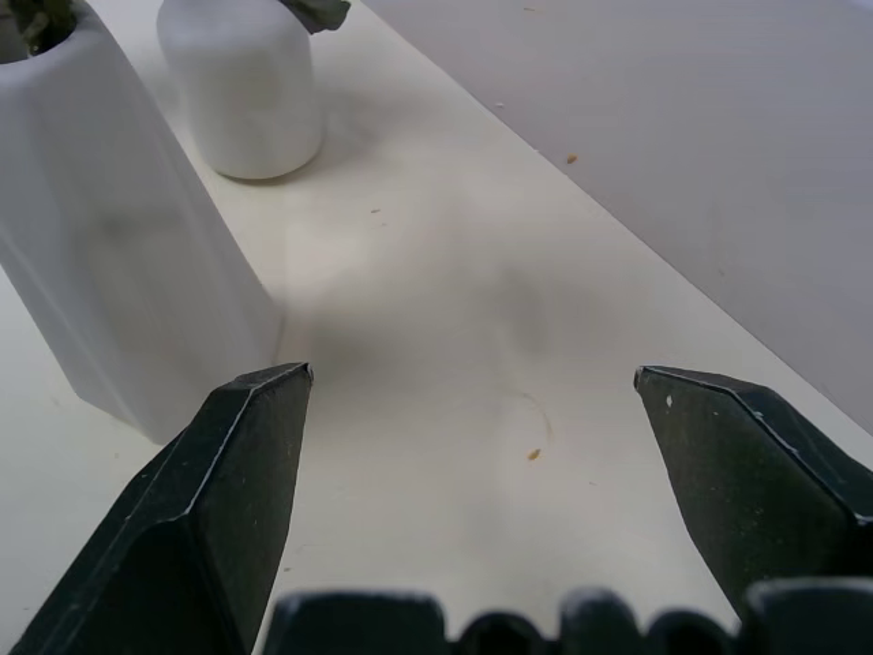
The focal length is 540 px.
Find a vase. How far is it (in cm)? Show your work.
Position in the image: (238, 55)
Endpoints: (180, 94), (313, 75)
Span in the image = sqrt((313 - 180)^2 + (94 - 75)^2) = 134 px
Actual span: about 6.6 cm
Distance from the camera = focal length * actual span / span in the image = 540 * 6.6 / 134 = 26.6 cm
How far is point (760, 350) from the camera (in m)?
0.261
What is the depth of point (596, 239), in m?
0.298
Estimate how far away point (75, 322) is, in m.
0.157
